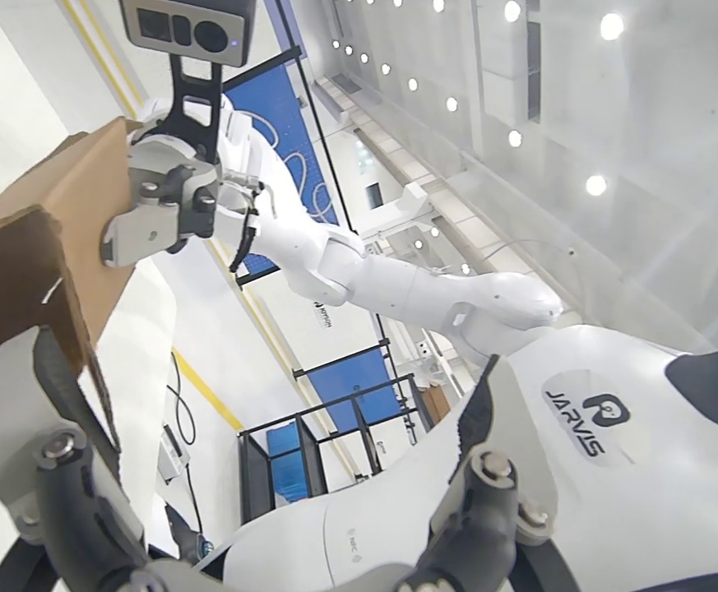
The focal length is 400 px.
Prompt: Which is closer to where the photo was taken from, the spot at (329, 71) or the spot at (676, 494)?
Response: The spot at (676, 494).

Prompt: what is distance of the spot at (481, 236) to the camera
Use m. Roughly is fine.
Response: Around 5.5 m.

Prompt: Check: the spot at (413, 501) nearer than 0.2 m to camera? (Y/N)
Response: N.

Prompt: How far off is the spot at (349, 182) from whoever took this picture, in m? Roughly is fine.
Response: Around 6.1 m.

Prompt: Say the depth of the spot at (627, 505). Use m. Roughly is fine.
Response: Around 0.3 m.

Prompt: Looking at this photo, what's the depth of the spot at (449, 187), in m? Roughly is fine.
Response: Around 6.0 m.

